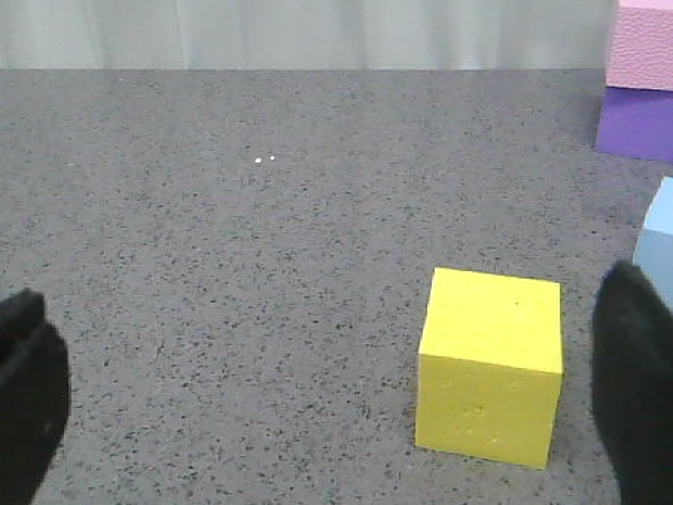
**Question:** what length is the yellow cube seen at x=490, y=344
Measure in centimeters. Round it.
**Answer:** 8

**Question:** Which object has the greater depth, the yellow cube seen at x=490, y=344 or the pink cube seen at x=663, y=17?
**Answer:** pink cube

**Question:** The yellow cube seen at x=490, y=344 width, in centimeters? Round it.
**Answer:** 6

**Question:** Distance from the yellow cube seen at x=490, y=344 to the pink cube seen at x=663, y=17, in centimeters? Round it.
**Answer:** 30

